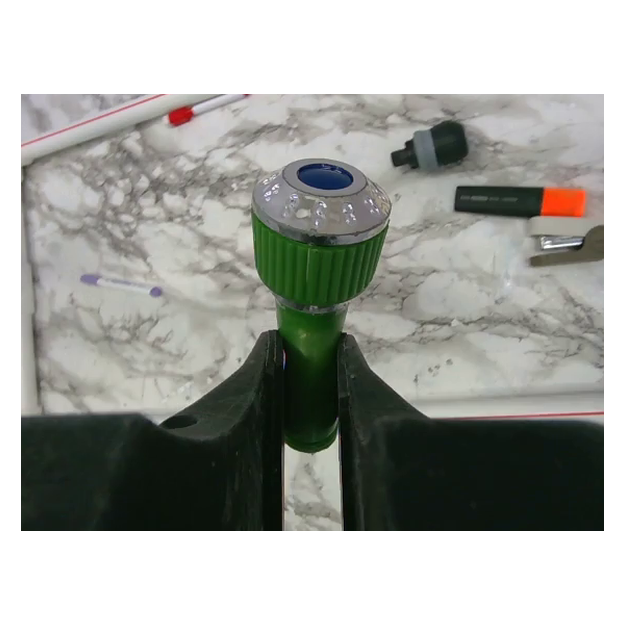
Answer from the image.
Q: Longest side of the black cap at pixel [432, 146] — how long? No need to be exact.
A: 3 inches
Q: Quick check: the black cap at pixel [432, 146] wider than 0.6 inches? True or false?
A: true
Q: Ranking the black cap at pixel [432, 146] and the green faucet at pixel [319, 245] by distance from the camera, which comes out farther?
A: the black cap
